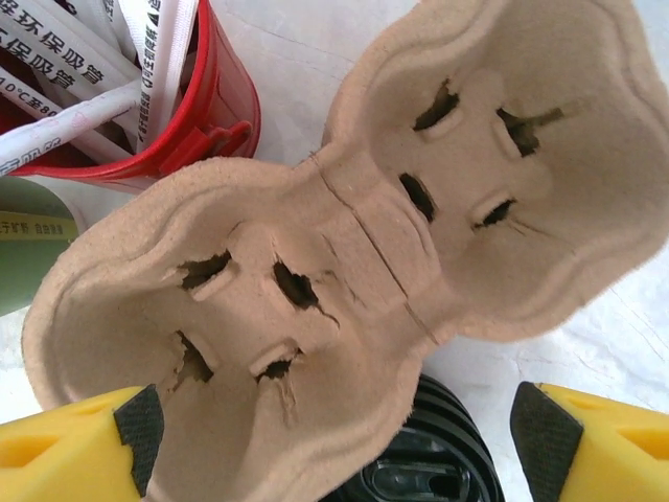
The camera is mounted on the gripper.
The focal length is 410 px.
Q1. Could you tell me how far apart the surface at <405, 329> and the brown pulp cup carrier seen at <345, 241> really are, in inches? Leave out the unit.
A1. 1.4

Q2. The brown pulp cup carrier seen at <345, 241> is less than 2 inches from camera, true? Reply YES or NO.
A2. NO.

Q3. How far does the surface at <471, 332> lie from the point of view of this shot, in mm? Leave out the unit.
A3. 128

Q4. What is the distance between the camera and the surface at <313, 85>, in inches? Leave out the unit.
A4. 8.8

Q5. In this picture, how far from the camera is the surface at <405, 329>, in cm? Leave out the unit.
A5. 12.8

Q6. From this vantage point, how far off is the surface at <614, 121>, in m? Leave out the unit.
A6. 0.134

